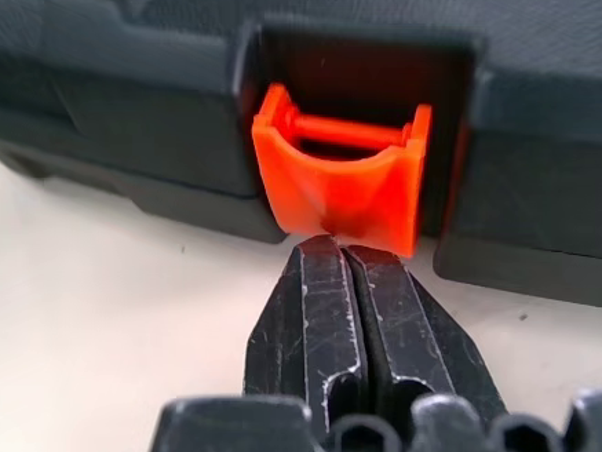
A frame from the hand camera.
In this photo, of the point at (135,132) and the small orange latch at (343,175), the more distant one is the point at (135,132).
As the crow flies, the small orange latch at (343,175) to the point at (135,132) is 4.3 cm.
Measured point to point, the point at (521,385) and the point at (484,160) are 5.0 cm apart.
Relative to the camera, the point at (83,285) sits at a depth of 14.2 cm.
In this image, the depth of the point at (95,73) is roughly 8.8 cm.
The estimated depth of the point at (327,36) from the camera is 7.8 cm.
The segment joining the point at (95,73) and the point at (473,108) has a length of 5.9 cm.
